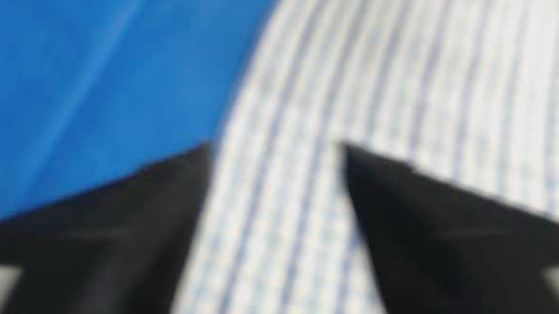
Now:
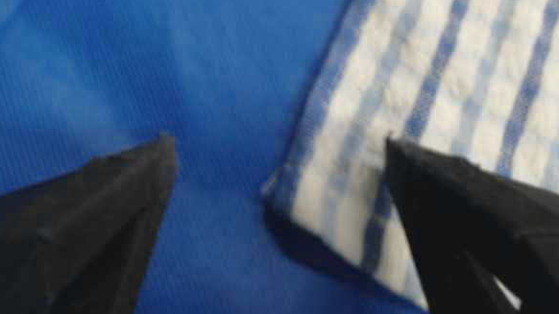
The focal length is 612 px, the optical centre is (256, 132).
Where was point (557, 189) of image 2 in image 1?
out of view
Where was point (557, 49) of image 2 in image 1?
[306, 251]
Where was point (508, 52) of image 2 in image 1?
[277, 256]
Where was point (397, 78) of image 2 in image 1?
[213, 280]
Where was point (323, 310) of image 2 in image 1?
out of view
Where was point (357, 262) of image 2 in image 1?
out of view
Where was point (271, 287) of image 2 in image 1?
out of view
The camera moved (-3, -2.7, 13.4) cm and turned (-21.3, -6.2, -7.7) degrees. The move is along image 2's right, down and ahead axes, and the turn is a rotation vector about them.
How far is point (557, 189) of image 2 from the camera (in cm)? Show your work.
Match in image 1: out of view, so can't triangulate
Estimated depth ≈ 17.3 cm
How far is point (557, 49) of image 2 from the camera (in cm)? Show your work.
Match in image 1: (306, 251)
Lens distortion: small
With the camera's turn undone = (306, 251) rotated by (21.3, 6.2, 7.7) degrees = (373, 32)
Parallax in x = 373 - 557 = -184 px
Pixels from centre = 373 - 256 = 117 px
Depth = (focal length · move right - pixels from centre · move ahead) / parallax = (612 · (-3) - 117 · 13.4) / (-184) = (-1836 - 1567.8) / (-184) = -3403.8 / (-184) = 18.5 cm
